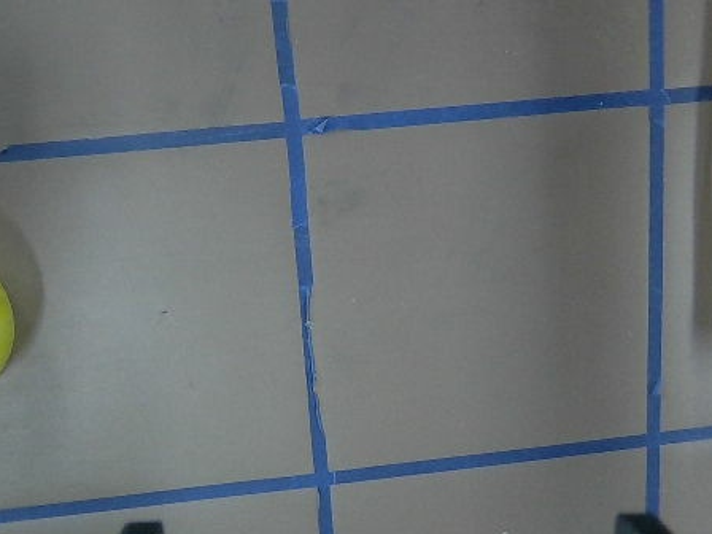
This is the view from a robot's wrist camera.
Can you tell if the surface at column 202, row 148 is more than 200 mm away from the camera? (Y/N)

Y

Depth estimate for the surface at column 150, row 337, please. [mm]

474

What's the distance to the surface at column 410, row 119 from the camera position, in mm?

467

